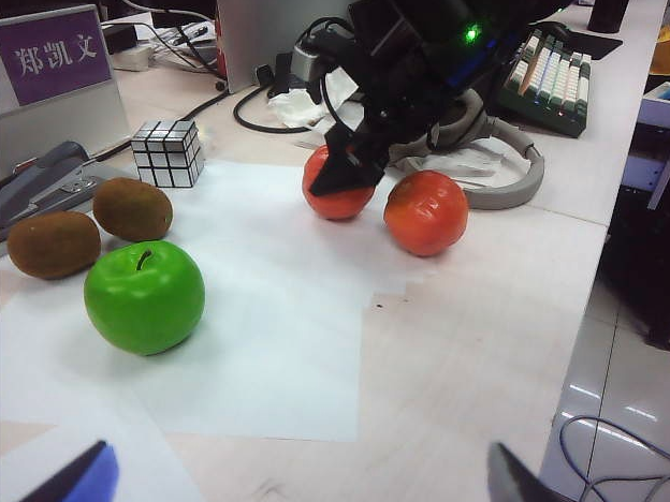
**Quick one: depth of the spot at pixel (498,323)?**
0.393 metres.

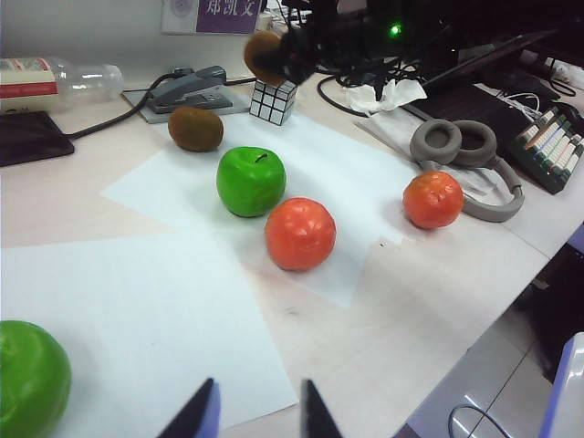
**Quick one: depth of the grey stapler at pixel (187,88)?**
0.616 metres.

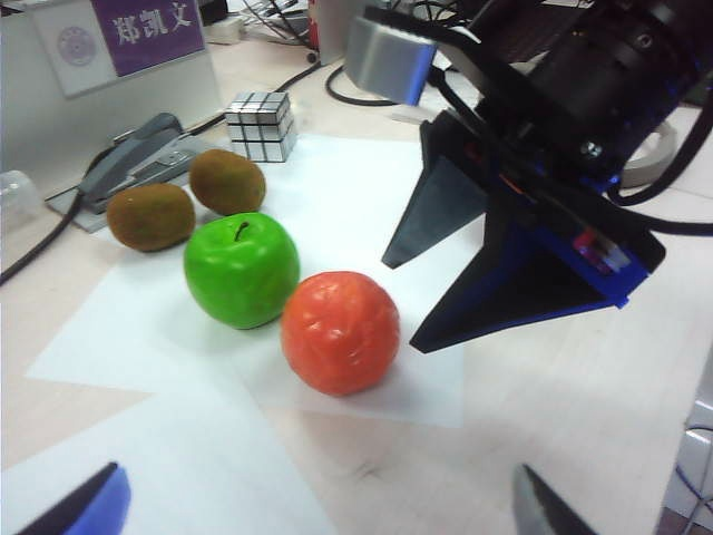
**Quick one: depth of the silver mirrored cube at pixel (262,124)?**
0.542 metres.

